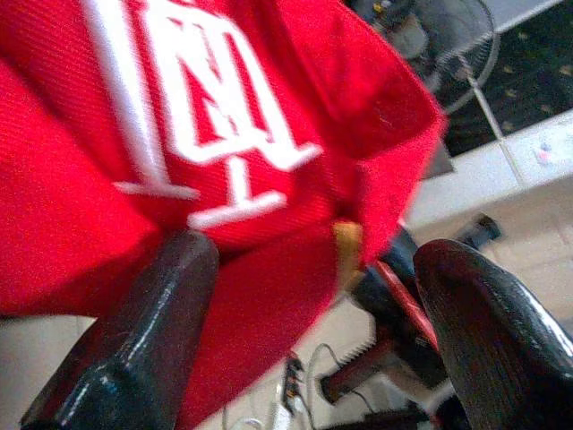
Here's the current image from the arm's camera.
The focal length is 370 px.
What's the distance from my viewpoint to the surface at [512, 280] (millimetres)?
71

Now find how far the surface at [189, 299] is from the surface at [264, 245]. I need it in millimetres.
47

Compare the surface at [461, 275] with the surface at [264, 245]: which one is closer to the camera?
surface at [461, 275]

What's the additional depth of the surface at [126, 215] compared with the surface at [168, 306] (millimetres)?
34

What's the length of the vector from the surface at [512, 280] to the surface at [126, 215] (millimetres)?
95

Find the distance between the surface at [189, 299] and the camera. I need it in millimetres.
71

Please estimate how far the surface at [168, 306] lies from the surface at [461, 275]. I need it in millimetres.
61

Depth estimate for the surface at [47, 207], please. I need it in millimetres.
90

